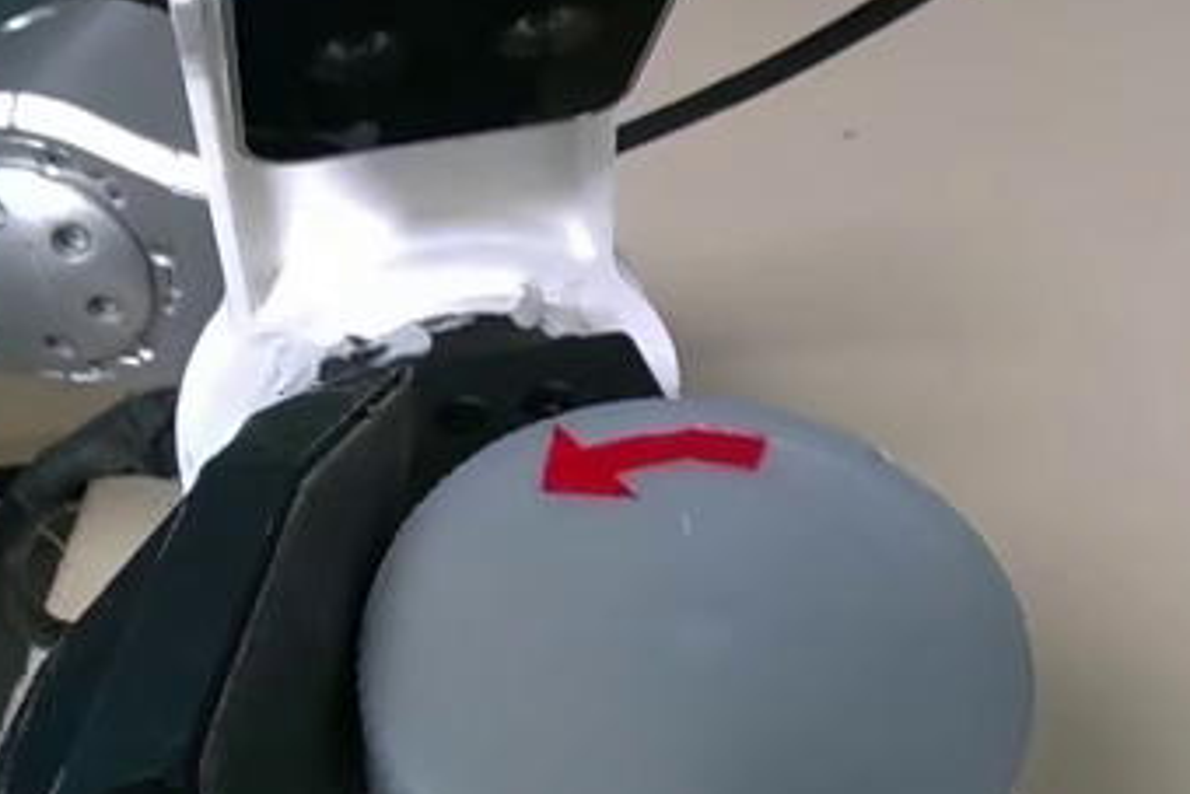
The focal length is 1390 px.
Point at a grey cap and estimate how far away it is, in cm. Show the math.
Location: (701, 694)
Edge pixels: (362, 723), (1031, 656)
Size in the image = sqrt((1031 - 362)^2 + (723 - 656)^2) = 672 px
True size ≈ 5.1 cm
Depth = focal length * true size / size in the image = 1390 * 5.1 / 672 = 10.5 cm
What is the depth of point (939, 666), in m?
0.106
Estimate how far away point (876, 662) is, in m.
0.106
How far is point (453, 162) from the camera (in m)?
0.179
